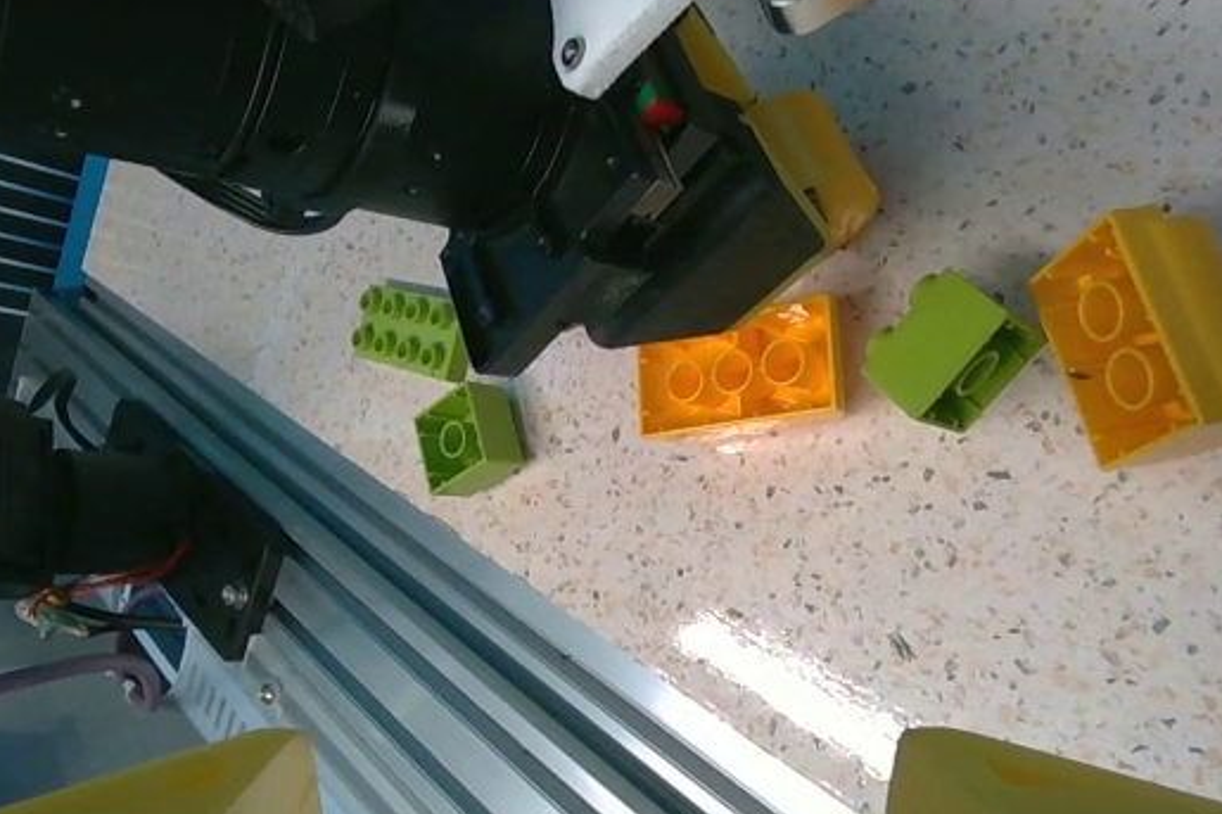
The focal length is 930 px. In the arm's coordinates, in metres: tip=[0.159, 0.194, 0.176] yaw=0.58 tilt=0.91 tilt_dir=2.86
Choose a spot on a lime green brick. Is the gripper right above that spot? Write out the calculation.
Lime green brick: at (955, 352)
Spot straight below the gripper: (1056, 668)
Error right in the picture: about -0.007 m
Error up in the picture: about 0.072 m
Picture right, in the arm's axes = (cos(yaw), sin(yaw)) = (cos(0.58), sin(0.58)) = (0.836, 0.548)
Picture up, in the arm's axes = (-sin(yaw), cos(yaw)) = (-0.548, 0.836)
Move = error right * picture right + error up * picture up = -0.007 * (0.836, 0.548) + 0.072 * (-0.548, 0.836) = (-0.045, 0.056) m
New position = tip + move = (0.159, 0.194) + (-0.045, 0.056) = (0.114, 0.250) m
Length of the move = sqrt((-0.045)^2 + 0.056^2) = 0.072 m
Lined up (within 0.02 m)? 0.072 >= 0.02, so no
